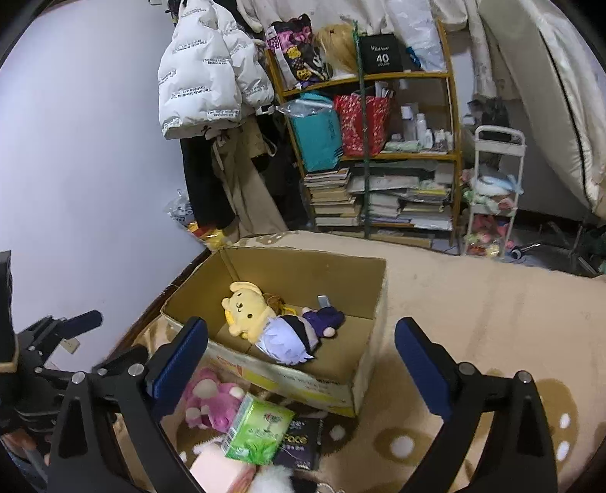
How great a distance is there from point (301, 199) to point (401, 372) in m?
0.980

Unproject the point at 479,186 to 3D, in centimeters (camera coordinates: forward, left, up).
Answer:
(64.0, -61.8, 21.3)

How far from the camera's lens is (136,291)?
0.967 m

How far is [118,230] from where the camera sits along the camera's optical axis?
855 millimetres

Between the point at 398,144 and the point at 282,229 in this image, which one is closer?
the point at 398,144

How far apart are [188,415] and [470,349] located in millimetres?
346

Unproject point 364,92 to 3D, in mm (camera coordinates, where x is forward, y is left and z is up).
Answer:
(691, -218, 546)

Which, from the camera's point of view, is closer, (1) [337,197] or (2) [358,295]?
(2) [358,295]

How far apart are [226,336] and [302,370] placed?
0.452 ft

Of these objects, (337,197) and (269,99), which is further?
(337,197)

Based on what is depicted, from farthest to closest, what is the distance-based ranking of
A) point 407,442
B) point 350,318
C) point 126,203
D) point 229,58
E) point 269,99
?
1. point 126,203
2. point 269,99
3. point 229,58
4. point 350,318
5. point 407,442

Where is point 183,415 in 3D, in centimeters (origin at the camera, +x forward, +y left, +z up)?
(23.9, 16.9, -23.6)

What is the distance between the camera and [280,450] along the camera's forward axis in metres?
0.179

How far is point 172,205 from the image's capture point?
1029mm

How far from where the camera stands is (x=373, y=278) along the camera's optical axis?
259mm

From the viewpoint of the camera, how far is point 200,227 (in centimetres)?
105.8

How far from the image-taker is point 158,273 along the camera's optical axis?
3.523 feet

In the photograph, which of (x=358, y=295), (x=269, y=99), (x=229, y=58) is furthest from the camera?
(x=269, y=99)

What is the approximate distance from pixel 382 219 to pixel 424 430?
0.938 metres

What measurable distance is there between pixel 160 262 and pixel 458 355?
1.267 metres

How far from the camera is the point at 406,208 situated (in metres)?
0.969

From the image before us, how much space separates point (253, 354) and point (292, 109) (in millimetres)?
854

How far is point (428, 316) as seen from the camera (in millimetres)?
288
